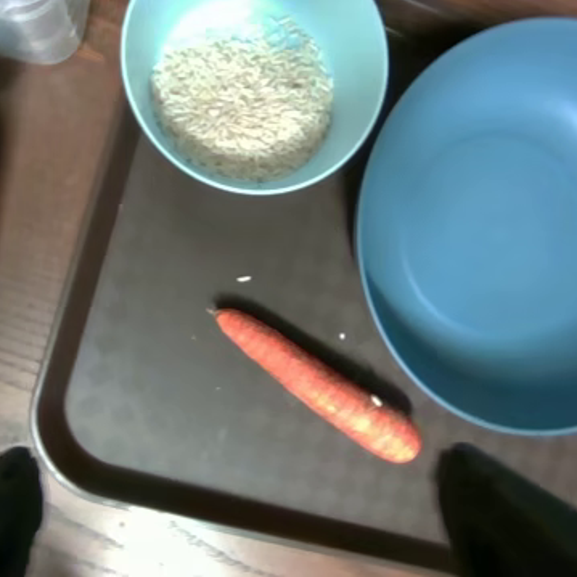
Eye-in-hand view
Out of the carrot and the small pale-blue bowl at x=347, y=32, the one positioned farther from the gripper's fingertips is the small pale-blue bowl.
For the rice and the blue dish at x=547, y=209, the object farther from the fingertips of the gripper is the blue dish.
In image terms, to be aligned with the gripper, the brown serving tray at x=172, y=433 must travel to the right.
In image terms, the vertical direction the brown serving tray at x=172, y=433 must move to reach the small pale-blue bowl at x=347, y=32 is up.
